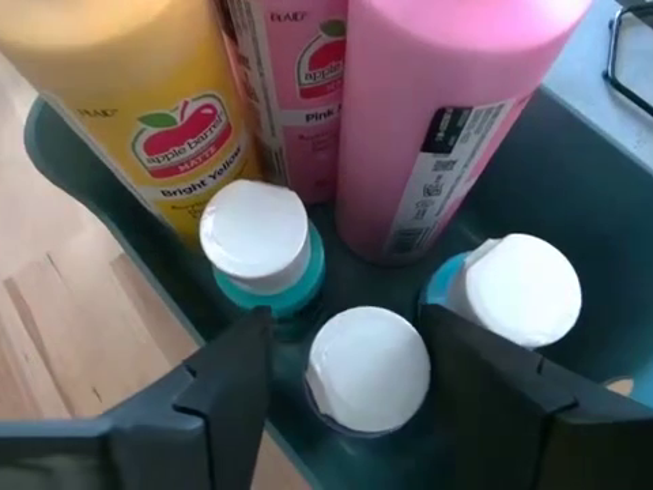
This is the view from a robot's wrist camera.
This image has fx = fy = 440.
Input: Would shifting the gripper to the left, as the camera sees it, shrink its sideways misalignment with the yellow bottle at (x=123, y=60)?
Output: yes
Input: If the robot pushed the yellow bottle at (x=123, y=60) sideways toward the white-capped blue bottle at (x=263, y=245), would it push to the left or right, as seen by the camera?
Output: right
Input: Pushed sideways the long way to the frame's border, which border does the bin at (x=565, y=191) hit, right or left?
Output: left
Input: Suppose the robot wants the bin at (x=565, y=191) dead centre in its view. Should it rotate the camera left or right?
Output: right
